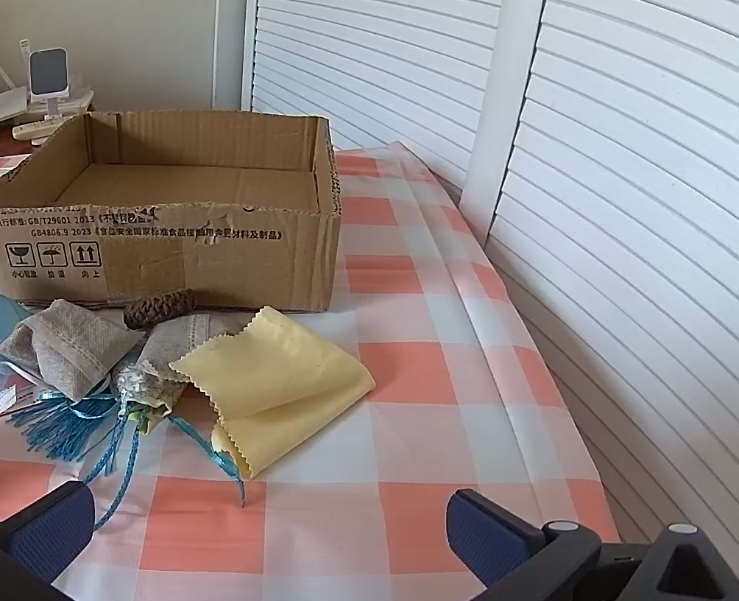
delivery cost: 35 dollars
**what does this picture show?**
a gripper's view of a table with a checked cloth, holding an open cardboard box and a pile of small fabric items.

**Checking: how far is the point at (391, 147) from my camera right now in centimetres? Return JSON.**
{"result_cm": 70.3}

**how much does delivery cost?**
delivery costs 35 dollars.

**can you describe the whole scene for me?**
a table is covered with a pink and white checked cloth, next to white slatted panels. an open cardboard box sits toward the back, with small pouches, blue tassels, a brown cone-like thing and a piece of yellow fabric in front of it. two dark gripper fingers poke in at the bottom.

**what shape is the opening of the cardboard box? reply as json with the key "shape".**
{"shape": "rectangular"}

